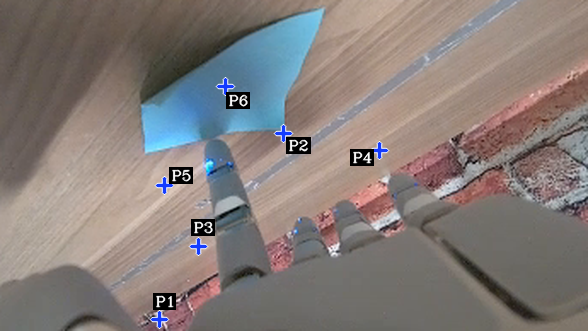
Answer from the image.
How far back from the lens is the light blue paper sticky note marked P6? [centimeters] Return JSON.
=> {"estimate_cm": 16.4}
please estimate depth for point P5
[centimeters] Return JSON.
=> {"estimate_cm": 23.6}
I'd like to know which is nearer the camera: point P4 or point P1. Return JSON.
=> {"estimate": "point P4"}
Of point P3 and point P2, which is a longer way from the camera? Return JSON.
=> {"estimate": "point P3"}
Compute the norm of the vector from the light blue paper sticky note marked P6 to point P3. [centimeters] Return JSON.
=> {"estimate_cm": 30.4}
